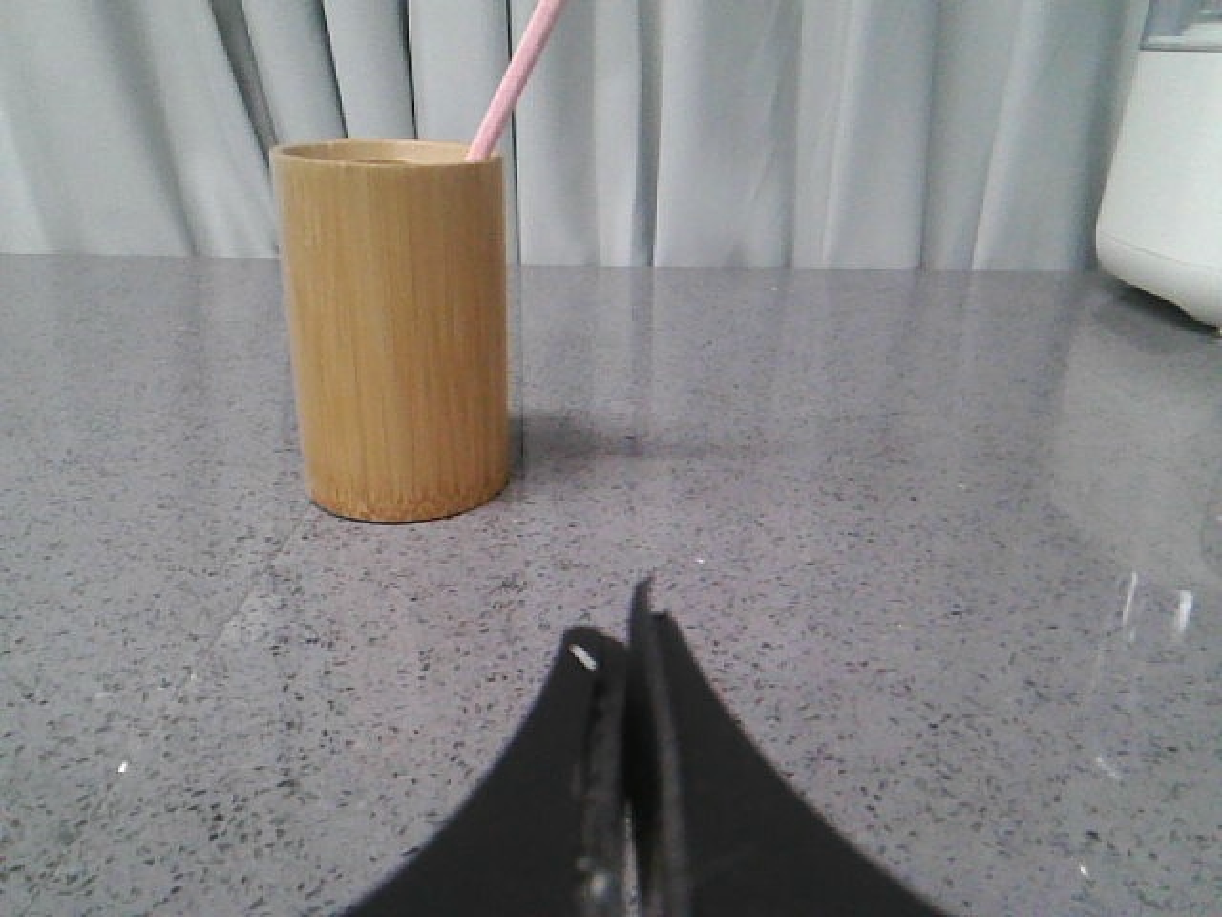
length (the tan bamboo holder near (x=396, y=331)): 15 cm
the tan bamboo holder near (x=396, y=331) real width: 8 cm
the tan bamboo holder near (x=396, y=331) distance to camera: 32 cm
